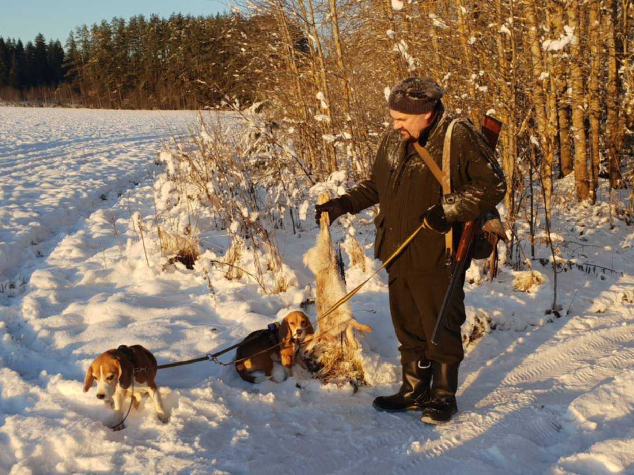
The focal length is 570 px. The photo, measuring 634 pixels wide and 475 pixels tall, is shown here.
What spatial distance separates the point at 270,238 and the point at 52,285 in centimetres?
230

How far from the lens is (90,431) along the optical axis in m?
3.18

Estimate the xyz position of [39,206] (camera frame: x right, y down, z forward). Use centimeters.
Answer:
(-477, -54, 1004)

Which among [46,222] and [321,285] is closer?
[321,285]

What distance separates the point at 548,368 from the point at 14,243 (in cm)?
666

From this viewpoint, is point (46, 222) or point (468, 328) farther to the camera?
point (46, 222)

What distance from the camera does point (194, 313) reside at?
17.1 ft

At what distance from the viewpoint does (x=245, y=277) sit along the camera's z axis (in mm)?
5989

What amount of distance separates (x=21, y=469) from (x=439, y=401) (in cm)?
229

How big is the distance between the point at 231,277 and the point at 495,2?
168 inches

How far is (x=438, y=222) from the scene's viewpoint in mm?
3042

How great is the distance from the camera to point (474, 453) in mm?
2973

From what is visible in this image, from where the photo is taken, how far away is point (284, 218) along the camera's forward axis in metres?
9.22

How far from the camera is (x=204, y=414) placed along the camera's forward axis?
3.43 metres

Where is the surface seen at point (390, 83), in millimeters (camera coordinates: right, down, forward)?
(1257, -2630, 9608)

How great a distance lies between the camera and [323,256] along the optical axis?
13.3 feet

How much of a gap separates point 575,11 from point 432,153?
6.80 metres

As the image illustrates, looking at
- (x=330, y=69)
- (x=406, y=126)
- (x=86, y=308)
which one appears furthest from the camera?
(x=330, y=69)

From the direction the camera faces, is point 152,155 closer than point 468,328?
No

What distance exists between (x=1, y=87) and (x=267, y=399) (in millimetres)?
75823

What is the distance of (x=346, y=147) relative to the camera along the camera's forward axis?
7.18 meters

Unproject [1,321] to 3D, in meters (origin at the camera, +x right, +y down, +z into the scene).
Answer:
(-2.75, 0.74, 5.12)

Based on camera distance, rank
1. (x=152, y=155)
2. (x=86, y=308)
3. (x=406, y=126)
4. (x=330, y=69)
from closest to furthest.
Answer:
(x=406, y=126), (x=86, y=308), (x=330, y=69), (x=152, y=155)
